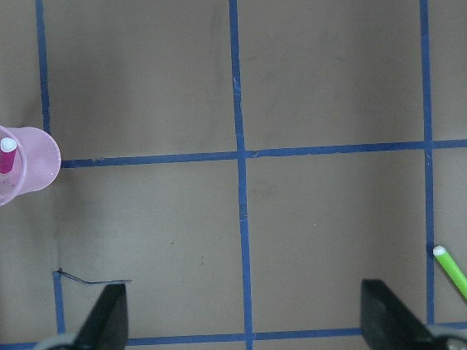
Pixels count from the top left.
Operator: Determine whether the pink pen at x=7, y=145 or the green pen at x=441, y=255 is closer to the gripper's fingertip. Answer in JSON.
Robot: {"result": "pink pen"}
